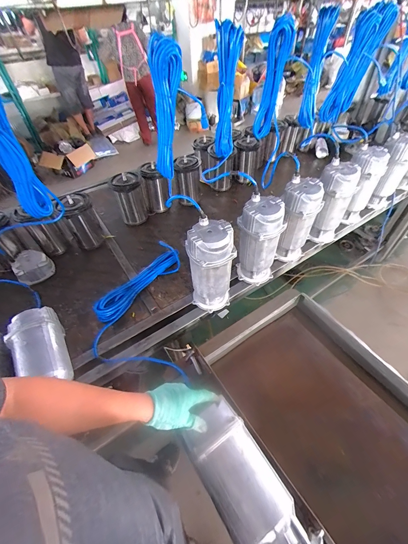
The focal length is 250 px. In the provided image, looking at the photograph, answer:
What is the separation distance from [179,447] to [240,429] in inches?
36.94

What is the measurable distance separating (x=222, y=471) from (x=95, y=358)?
477mm

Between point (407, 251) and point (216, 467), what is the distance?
95.07 inches

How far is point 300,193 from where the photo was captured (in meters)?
0.775

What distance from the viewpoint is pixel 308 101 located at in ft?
3.333

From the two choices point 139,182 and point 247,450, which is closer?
point 247,450

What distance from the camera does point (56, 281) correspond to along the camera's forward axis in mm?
961

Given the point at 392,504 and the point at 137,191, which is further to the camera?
the point at 137,191

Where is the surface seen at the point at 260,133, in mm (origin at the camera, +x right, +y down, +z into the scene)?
(239, -589, 1054)

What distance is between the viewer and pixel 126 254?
3.514 feet

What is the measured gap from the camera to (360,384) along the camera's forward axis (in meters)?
0.756

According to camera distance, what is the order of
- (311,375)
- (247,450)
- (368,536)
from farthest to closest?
(311,375), (368,536), (247,450)

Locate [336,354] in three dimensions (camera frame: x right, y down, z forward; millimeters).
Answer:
(440, 274, 821)

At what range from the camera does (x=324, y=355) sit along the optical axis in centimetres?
83.4

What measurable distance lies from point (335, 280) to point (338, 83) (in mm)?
1171

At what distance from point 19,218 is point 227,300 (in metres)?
0.849

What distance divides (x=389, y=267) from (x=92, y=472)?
2496mm

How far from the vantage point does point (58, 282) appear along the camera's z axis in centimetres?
96.0

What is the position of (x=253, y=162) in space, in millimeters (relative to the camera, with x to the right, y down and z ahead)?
(275, -612, 1383)

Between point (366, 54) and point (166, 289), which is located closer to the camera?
point (166, 289)

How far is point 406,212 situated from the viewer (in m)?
1.723

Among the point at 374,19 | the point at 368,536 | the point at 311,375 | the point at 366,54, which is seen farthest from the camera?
the point at 366,54

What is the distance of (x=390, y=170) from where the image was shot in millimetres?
1076
